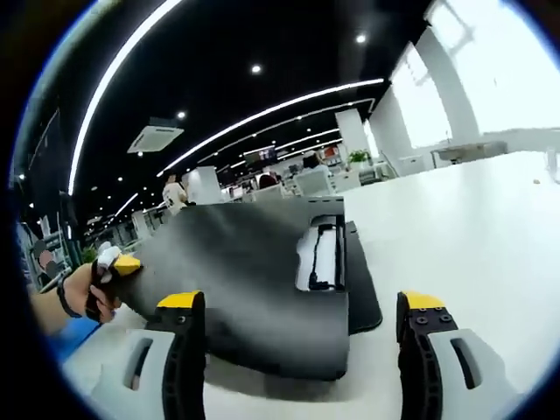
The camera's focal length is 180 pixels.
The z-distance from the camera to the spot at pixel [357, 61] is 2.7m.
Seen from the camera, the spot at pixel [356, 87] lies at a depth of 3.9m.
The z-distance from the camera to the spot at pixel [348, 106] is 5.2m.
